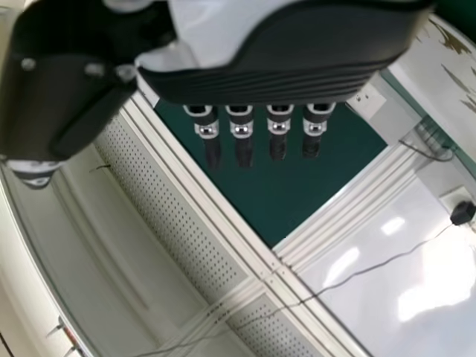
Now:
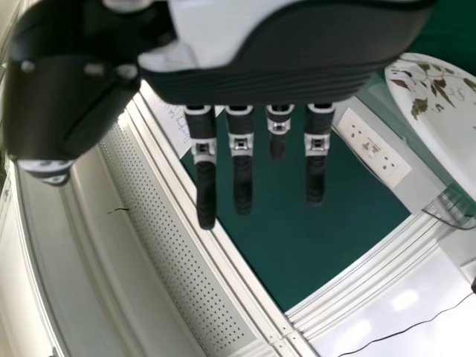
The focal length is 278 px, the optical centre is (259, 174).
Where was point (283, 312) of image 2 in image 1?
[271, 249]
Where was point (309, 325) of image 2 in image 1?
[297, 258]
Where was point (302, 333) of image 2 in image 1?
[290, 267]
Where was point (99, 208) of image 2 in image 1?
[80, 171]
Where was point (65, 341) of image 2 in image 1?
[69, 308]
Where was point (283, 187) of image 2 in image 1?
[259, 126]
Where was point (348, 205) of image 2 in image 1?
[325, 140]
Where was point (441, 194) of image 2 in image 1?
[417, 125]
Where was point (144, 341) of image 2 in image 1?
[143, 293]
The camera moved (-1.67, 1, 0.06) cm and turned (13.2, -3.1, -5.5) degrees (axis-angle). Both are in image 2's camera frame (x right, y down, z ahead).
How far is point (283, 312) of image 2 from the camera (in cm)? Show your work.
In image 1: (271, 249)
Lens distortion: too large to triangulate
Depth by eye ≈ 59.4 cm
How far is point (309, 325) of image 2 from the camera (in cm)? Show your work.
In image 1: (297, 258)
Lens distortion: too large to triangulate
Depth by eye ≈ 56.9 cm
